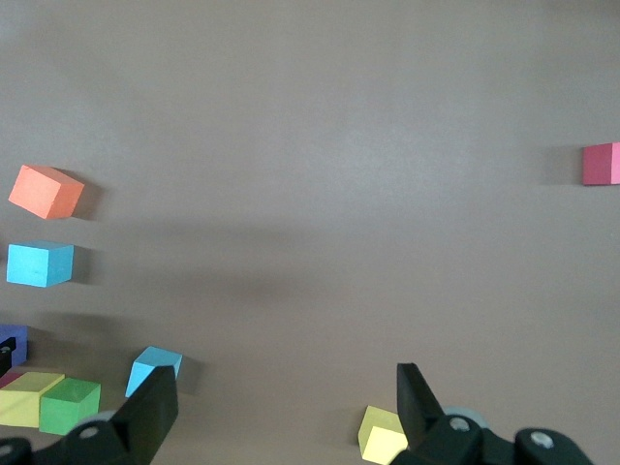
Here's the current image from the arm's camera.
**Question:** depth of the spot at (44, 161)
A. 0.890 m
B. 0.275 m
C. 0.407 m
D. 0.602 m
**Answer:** D

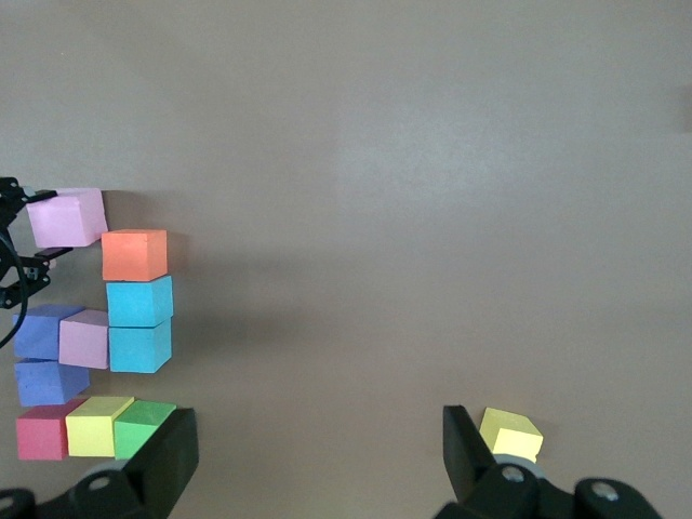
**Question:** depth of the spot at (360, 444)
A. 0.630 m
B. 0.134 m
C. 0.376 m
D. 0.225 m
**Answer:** A

